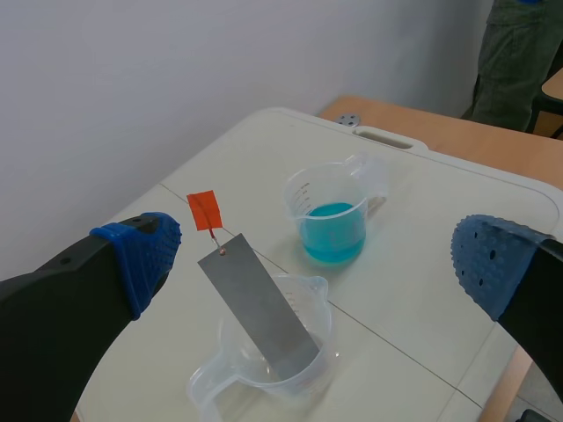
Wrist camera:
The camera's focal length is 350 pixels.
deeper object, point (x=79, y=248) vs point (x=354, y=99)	point (x=354, y=99)
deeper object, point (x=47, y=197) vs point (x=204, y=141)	point (x=204, y=141)
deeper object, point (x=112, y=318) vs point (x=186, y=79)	point (x=186, y=79)
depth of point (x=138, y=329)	41.2 centimetres
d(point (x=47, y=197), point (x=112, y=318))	64.8 centimetres
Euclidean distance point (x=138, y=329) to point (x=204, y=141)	48.1 centimetres
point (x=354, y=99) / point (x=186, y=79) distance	52.2 centimetres
